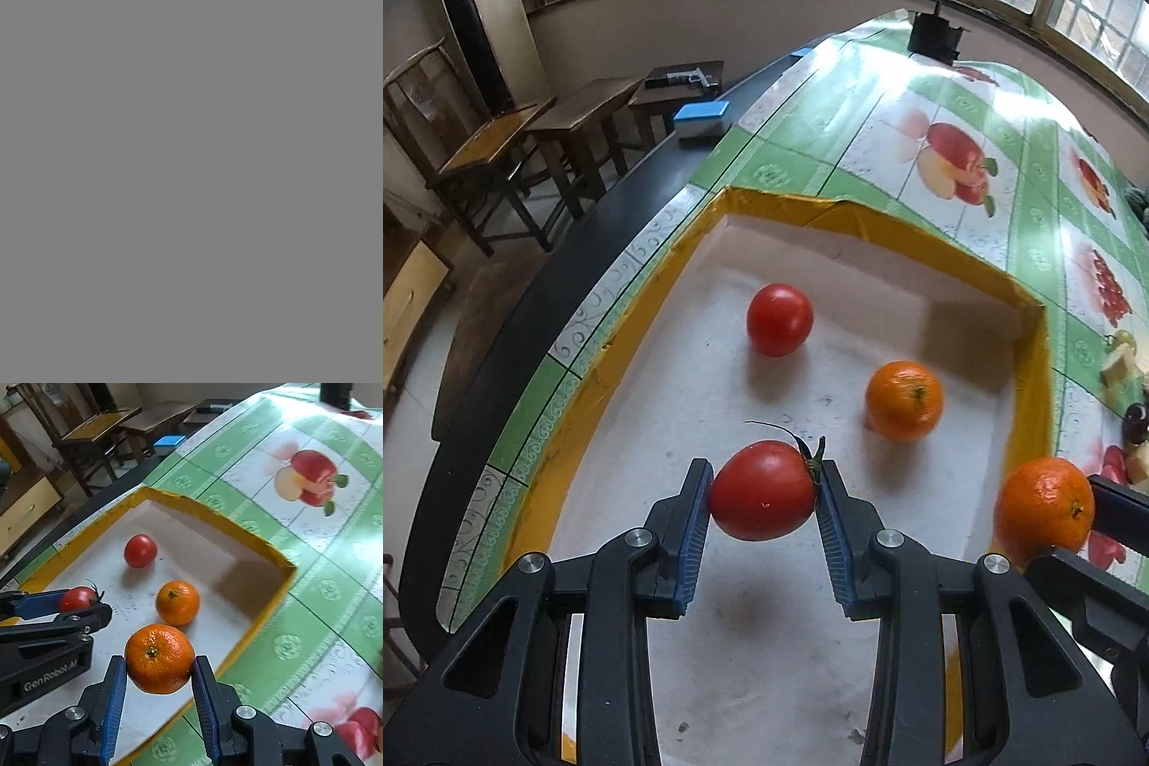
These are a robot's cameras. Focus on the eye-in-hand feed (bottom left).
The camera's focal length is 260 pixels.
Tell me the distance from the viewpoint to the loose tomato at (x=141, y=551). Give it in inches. That's 9.2 inches.
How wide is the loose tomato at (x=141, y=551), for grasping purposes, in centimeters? Maybe 3.1 centimeters.
